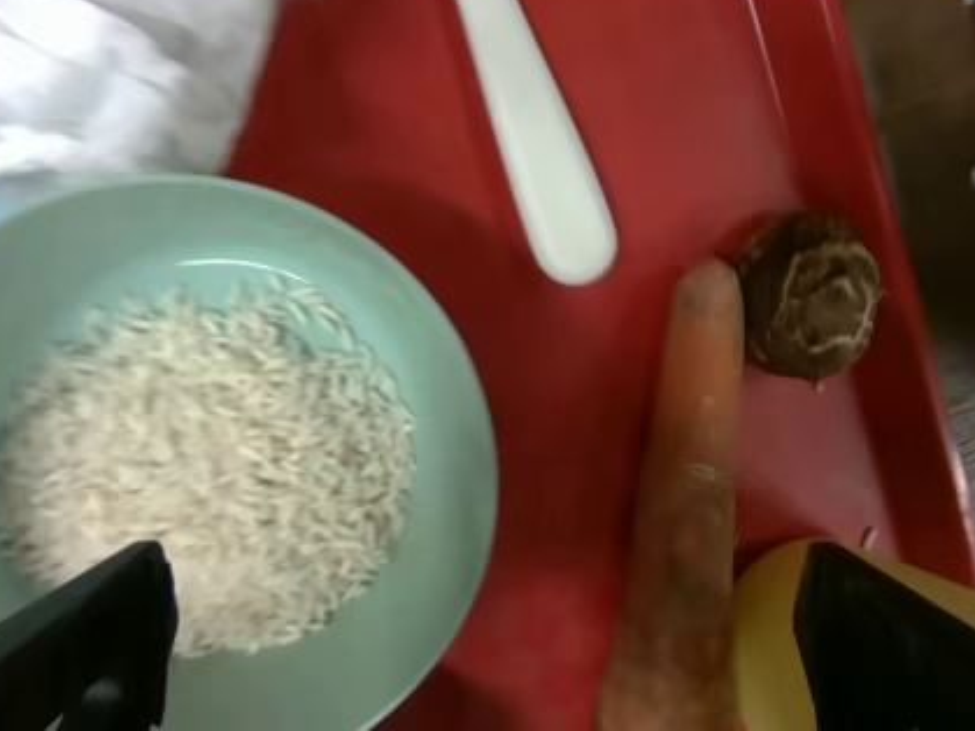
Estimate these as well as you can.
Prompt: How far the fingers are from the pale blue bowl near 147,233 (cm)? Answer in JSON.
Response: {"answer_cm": 10.9}

